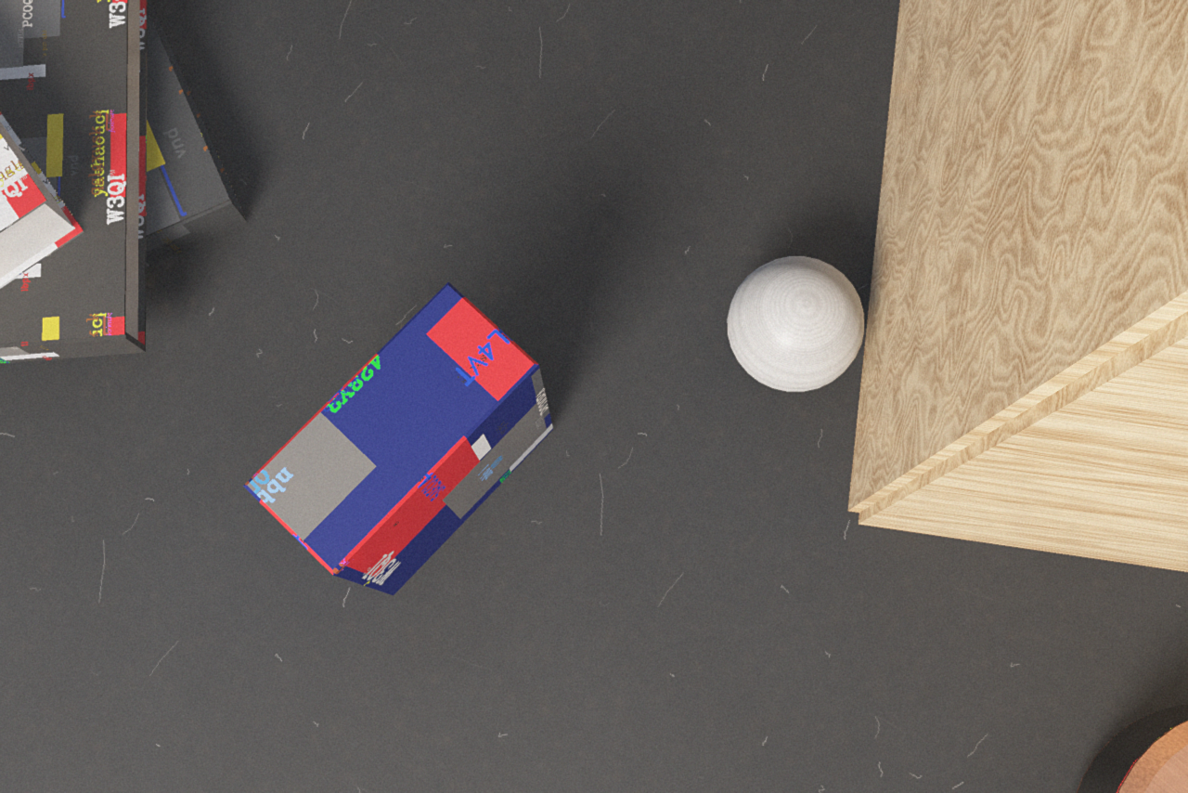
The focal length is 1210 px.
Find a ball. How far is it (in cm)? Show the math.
Pixel: (795, 323)
Edges: (728, 324), (863, 324)
Size in the image = 863 - 728 = 135 px
Physical size ~ 3.8 cm
Depth = focal length * physical size / size in the image = 1210 * 3.8 / 135 = 34.1 cm
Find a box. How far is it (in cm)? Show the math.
Pixel: (408, 446)
Edges: (309, 550), (514, 342)
Size in the image = sqrt((514 - 309)**2 + (550 - 342)**2) = 292 px
Physical size ~ 6.8 cm
Depth = focal length * physical size / size in the image = 1210 * 6.8 / 292 = 28.2 cm
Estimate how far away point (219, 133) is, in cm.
39.4
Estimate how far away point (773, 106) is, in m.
0.394
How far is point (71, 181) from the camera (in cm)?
35.4
